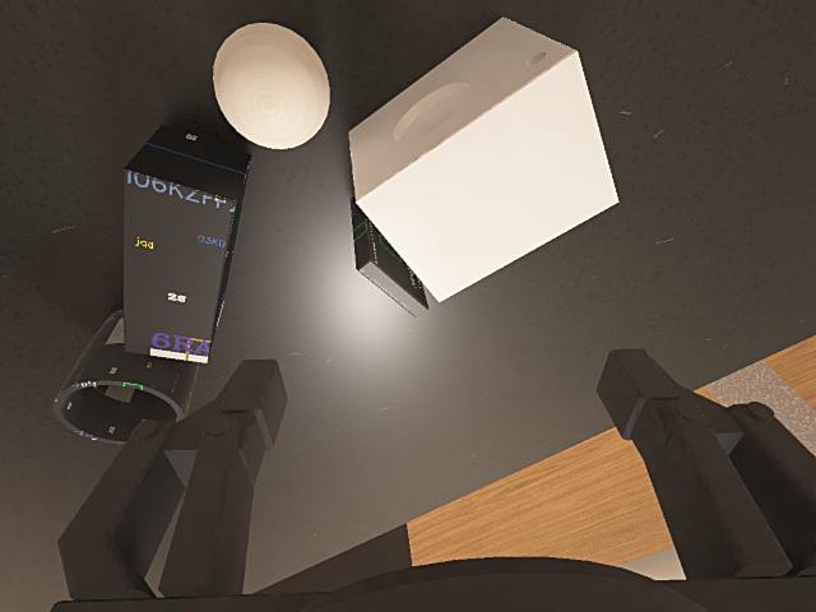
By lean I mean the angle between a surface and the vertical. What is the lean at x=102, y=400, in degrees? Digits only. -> 1
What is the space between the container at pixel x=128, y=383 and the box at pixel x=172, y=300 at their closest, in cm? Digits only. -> 1.0
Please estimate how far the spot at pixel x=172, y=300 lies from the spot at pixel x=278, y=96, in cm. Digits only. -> 10.4
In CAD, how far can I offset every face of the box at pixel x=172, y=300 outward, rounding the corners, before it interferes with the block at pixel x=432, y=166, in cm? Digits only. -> 4.7
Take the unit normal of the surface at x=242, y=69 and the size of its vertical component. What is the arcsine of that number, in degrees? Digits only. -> 53
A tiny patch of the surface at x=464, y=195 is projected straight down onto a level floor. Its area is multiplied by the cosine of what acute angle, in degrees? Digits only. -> 0
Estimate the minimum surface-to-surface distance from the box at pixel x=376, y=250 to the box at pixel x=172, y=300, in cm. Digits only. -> 5.1
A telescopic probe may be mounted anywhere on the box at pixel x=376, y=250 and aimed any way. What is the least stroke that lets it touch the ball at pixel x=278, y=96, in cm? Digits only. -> 4.1
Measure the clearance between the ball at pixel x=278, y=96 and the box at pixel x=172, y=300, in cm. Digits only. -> 1.7
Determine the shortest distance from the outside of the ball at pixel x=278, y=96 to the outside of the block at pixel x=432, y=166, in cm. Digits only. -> 1.5
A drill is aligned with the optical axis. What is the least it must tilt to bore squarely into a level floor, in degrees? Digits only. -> 43
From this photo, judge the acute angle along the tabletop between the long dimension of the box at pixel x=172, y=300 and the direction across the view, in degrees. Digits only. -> 66
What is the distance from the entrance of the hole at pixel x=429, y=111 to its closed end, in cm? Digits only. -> 0.5
